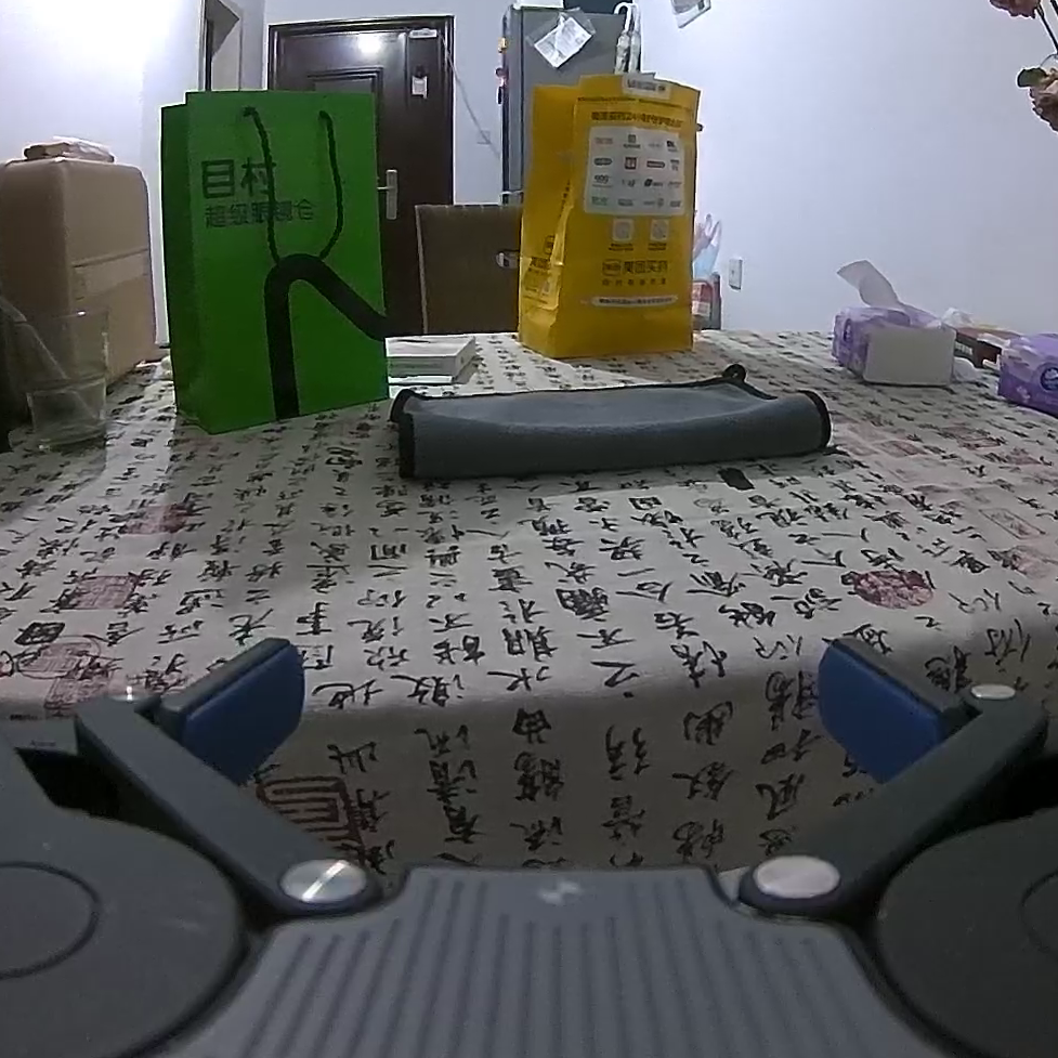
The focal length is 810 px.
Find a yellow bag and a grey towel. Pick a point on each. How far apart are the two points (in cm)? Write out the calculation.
Yellow bag: pixel (609, 219), depth ≈ 82.4 cm
Grey towel: pixel (612, 432), depth ≈ 51.0 cm
Offset in the image plane ≈ 23.0 cm
Depth offset = 82.4 − 51.0 = 31.4 cm
Straight-line distance = √(offset in the image plane² + depth offset²) = √(23.0² + 31.4²) = 38.9 cm
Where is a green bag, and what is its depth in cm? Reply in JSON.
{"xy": [276, 257], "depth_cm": 60.0}
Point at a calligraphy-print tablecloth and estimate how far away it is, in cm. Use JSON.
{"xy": [569, 571], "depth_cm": 37.9}
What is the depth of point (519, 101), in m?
3.238
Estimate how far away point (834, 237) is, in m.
1.681
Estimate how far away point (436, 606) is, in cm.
34.4
